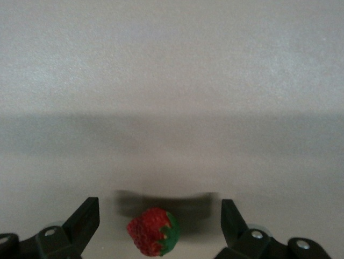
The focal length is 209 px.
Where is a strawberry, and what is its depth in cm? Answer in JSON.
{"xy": [153, 231], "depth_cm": 13.9}
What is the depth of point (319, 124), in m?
0.145
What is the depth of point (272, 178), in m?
0.152
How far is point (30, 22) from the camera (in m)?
0.144
